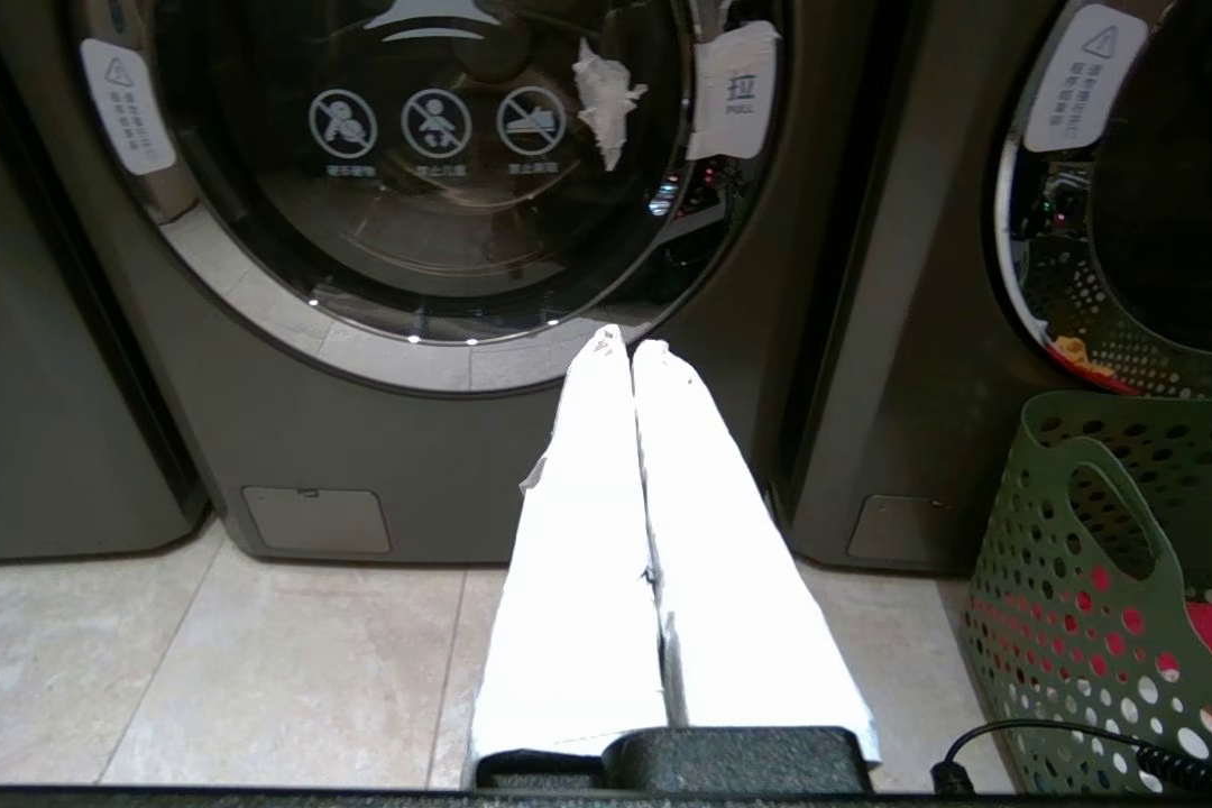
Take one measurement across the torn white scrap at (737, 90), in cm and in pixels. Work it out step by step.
True span ≈ 5.9 cm
Edges: (698, 87), (773, 94)
Span in the image = √((773 - 698)² + (94 - 87)²) = 75 px
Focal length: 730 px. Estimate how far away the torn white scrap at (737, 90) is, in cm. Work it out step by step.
Depth = focal length · true span / span in the image = 730 · 5.9 / 75 = 57.4 cm
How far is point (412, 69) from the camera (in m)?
0.547
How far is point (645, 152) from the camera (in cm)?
59.5
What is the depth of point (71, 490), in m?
0.854
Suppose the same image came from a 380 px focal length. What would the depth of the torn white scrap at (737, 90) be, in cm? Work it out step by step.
Depth = focal length · true span / span in the image = 380 · 5.9 / 75 = 29.9 cm
